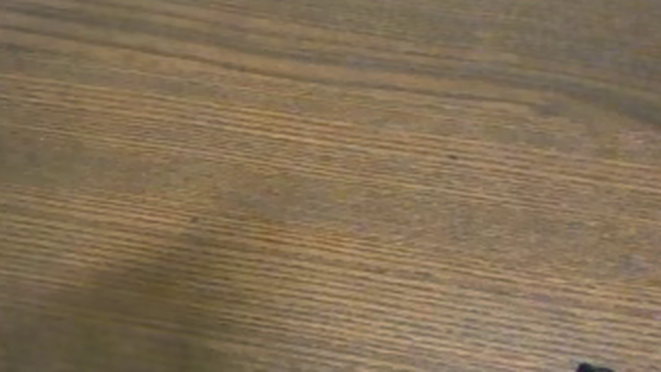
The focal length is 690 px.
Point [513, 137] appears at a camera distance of 10 in.
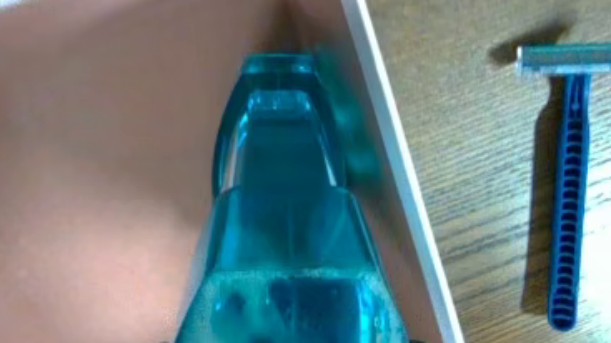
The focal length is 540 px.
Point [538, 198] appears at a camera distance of 9 in.
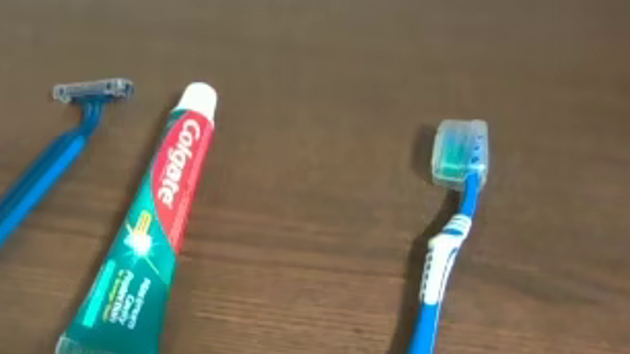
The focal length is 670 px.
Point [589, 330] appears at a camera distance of 11 in.
